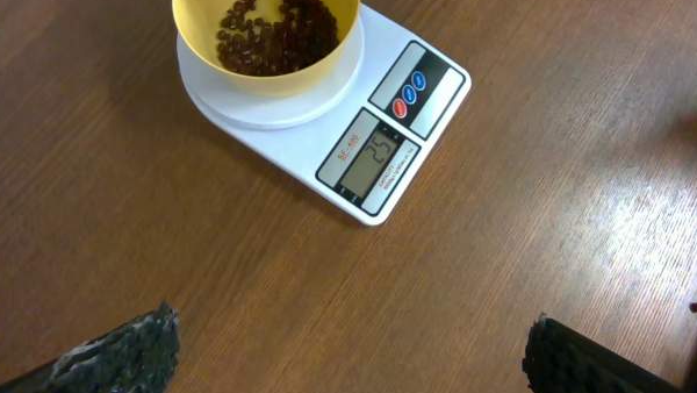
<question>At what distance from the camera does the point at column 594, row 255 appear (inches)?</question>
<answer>I'd say 11.4 inches.</answer>
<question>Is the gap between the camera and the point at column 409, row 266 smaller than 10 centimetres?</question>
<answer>no</answer>
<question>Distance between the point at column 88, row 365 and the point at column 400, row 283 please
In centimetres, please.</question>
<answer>Roughly 23.5 centimetres.</answer>
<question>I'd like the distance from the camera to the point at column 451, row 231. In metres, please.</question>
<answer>Roughly 0.293 metres.</answer>
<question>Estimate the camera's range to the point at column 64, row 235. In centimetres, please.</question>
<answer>The depth is 29.1 centimetres.</answer>
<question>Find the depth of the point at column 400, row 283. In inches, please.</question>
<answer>It's roughly 11.2 inches from the lens.</answer>
